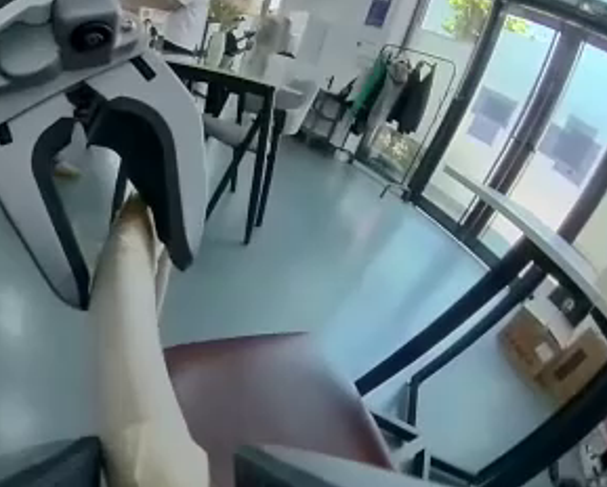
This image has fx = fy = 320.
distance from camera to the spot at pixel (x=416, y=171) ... 395cm.
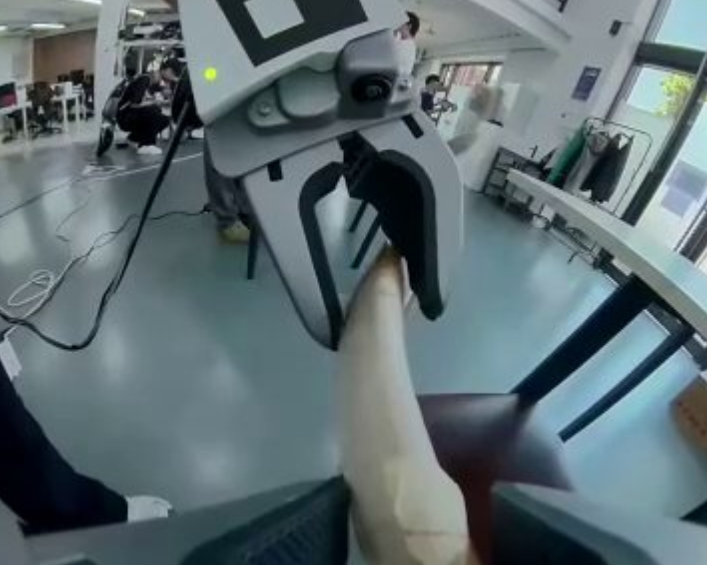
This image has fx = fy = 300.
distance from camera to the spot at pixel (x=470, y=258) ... 206cm.
